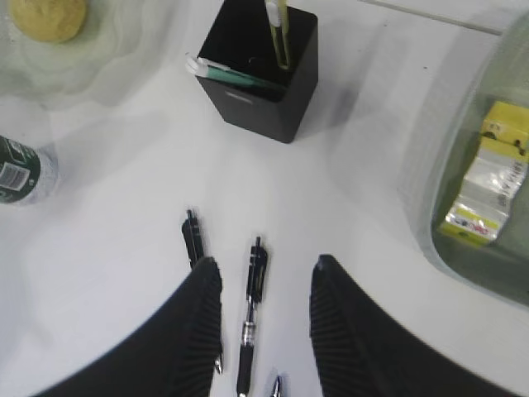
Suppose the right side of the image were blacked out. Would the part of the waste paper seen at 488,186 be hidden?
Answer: yes
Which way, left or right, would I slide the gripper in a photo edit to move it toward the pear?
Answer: left
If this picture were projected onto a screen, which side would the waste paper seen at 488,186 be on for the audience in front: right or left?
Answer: right
